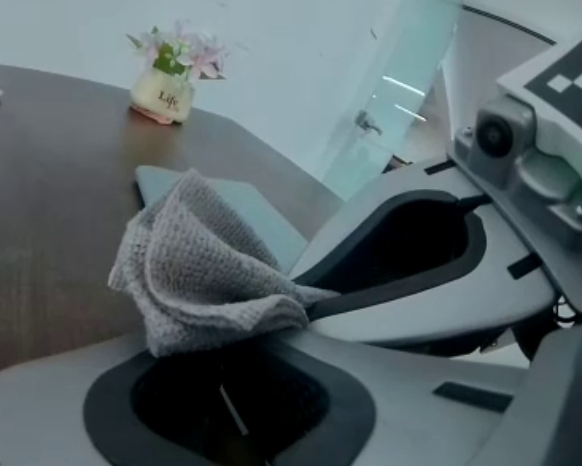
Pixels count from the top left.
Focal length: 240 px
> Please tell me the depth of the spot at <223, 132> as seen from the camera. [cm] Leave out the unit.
53.0
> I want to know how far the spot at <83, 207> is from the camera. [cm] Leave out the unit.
13.4
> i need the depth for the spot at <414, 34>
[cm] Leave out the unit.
125.3
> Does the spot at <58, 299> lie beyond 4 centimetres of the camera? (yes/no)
yes
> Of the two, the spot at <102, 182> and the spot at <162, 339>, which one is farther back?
spot at <102, 182>
